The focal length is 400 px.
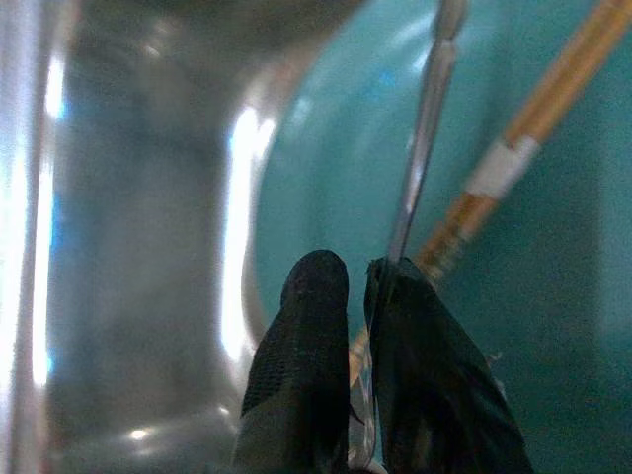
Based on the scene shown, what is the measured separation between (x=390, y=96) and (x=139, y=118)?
0.624ft

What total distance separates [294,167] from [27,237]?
23.3cm

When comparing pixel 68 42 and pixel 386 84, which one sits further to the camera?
pixel 68 42

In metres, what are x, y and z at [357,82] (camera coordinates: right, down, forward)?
(0.020, -0.078, 0.202)

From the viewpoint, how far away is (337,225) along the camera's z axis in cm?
20.2

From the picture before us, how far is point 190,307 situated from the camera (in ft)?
1.059

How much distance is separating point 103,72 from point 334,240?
0.658ft

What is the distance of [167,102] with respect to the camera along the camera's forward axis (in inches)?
11.50

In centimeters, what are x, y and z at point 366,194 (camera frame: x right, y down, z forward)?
(2.4, -2.1, 19.9)

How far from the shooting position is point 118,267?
0.966 ft

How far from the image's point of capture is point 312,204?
208 millimetres

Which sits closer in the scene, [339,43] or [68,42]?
[339,43]

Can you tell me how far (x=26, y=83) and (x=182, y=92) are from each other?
0.123 m

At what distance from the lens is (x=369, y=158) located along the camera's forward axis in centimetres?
20.1

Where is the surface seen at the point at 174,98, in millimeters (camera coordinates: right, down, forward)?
(-107, -102, 293)

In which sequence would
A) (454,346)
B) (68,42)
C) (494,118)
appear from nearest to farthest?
(454,346), (494,118), (68,42)

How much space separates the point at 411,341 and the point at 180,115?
28.4cm

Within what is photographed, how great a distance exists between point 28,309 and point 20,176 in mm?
104

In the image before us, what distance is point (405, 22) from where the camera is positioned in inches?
7.30

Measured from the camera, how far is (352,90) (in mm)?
204

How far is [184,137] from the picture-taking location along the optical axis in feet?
1.013

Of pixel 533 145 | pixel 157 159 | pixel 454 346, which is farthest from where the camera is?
pixel 157 159
